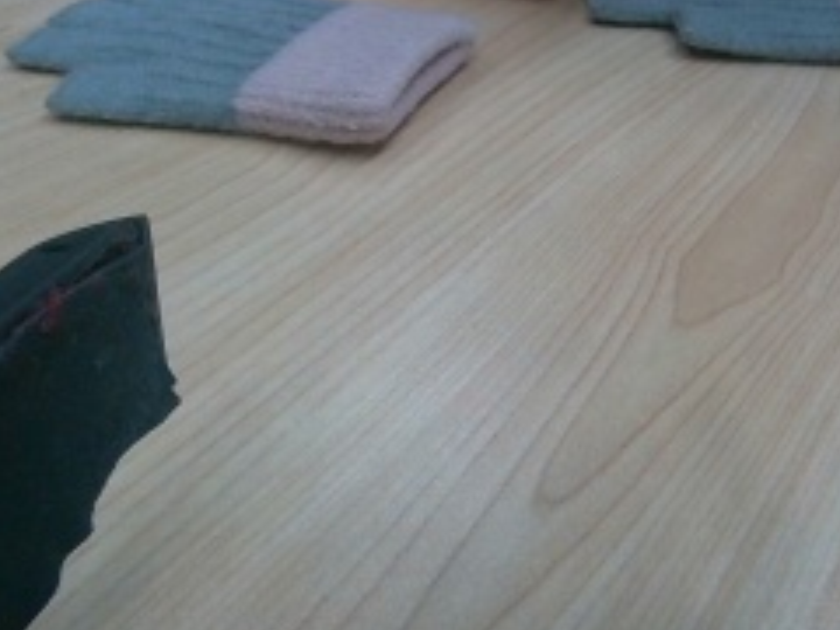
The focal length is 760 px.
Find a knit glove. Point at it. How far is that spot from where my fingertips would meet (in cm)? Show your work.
Where the fingertips would meet: pixel (519, 275), depth: about 11.4 cm
Knit glove: pixel (201, 50), depth: about 26.4 cm
Forward = object depth - fingertip depth = 26.4 - 11.4 = 15.0 cm
Right of the fingertips: about -9.8 cm
Down from the fingertips: about -6.8 cm
Straight-line distance = sqrt(forward^2 + right^2 + down^2) = sqrt(15.0^2 + (-9.8)^2 + (-6.8)^2) = 19.2 cm
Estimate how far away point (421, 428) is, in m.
0.154
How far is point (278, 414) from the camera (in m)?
0.157
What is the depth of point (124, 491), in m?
0.142
